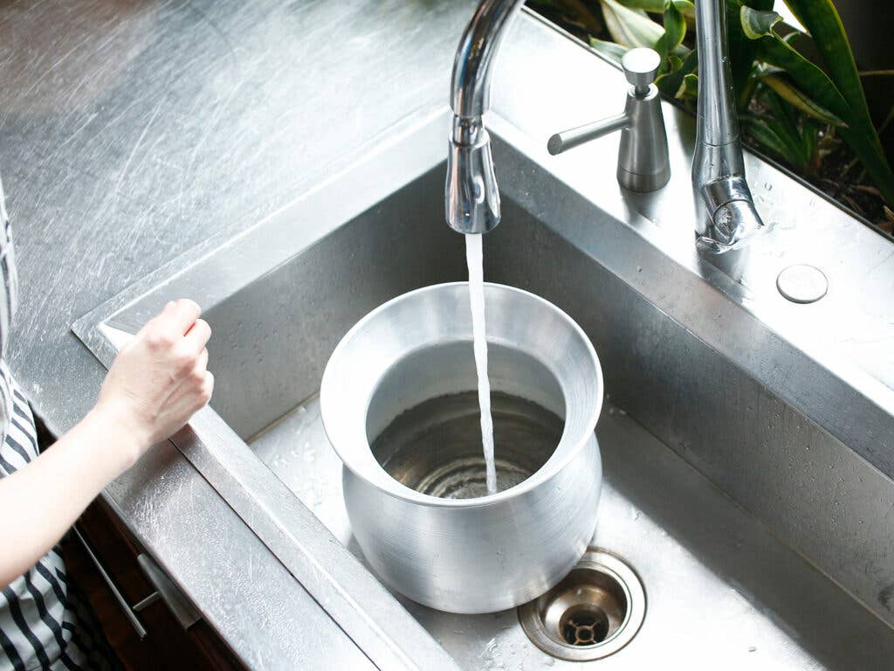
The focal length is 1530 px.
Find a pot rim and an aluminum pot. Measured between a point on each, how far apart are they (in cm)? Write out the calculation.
Pot rim: at (478, 501), depth ~ 120.8 cm
Aluminum pot: at (473, 527), depth ~ 124.3 cm
Gap across the image ~ 2.5 cm
Depth gap = 124.3 - 120.8 = 3.5 cm
Total distance = sqrt(gap across the image**2 + depth gap**2) = sqrt(2.5**2 + 3.5**2) = 4.3 cm
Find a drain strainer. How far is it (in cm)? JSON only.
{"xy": [587, 610], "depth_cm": 141.9}
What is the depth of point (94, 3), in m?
1.766
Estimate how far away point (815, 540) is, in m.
1.389
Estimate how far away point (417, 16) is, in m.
1.688
